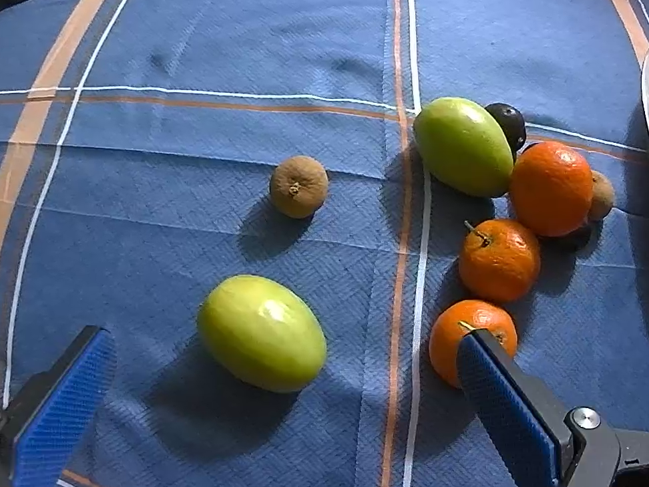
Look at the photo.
1. The green apple at pixel 255,327 — how wide is it in reality? I need it in cm. Roughly is fine.
It's about 5 centimeters across.
2. Which is nearer to us in this shot, the green apple at pixel 255,327 or the small brown fruit at pixel 296,186?
That's the green apple.
3. Not the length, the width: how wide is the small brown fruit at pixel 296,186? I need it in cm. Roughly is fine.
It measures about 3 centimeters.
